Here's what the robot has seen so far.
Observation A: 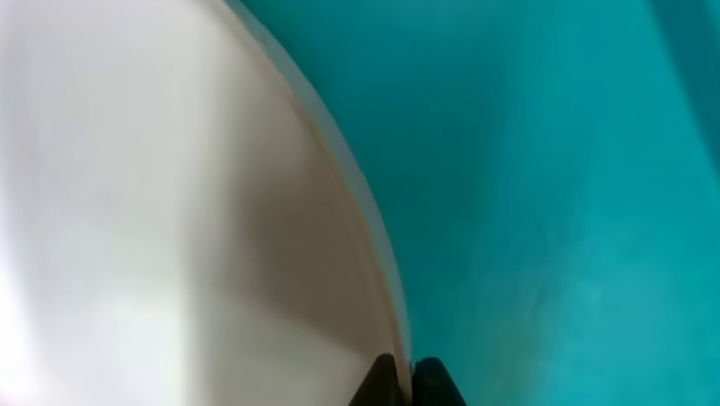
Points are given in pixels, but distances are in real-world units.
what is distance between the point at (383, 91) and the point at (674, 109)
Roughly 10.4 cm.
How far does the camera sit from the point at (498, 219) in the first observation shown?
Looks like 18.7 cm.
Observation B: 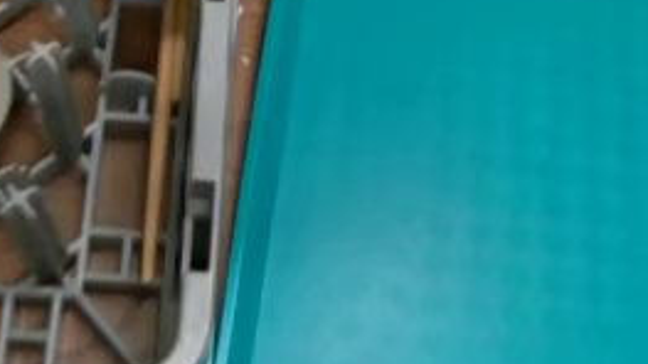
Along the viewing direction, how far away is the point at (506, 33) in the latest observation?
It's roughly 41.1 cm from the lens.
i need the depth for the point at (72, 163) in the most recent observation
Estimated at 33.4 cm.
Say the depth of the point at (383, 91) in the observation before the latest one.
18.1 cm from the camera.
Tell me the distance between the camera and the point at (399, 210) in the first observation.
Close to 19.2 cm.
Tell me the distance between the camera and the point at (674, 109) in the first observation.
It's roughly 16.6 cm from the lens.
